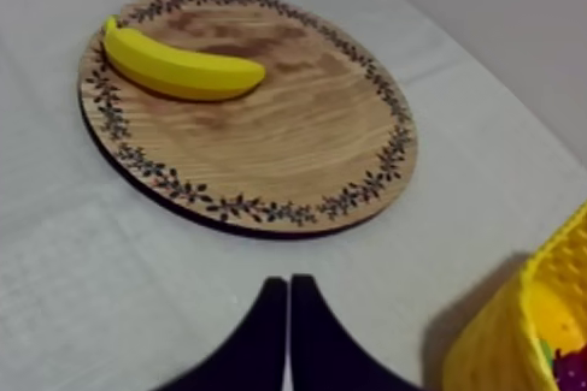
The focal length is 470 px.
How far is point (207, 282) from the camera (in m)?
0.28
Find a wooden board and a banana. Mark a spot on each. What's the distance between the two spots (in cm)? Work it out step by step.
Wooden board: at (283, 161), depth ≈ 35.6 cm
Banana: at (191, 75), depth ≈ 33.6 cm
Gap in the image plane ≈ 9.4 cm
Depth gap = 35.6 - 33.6 = 2.0 cm
Straight-line distance = √(gap in the image plane² + depth gap²) = √(9.4² + 2.0²) = 9.6 cm
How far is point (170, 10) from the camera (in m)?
0.41
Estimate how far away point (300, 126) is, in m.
0.39
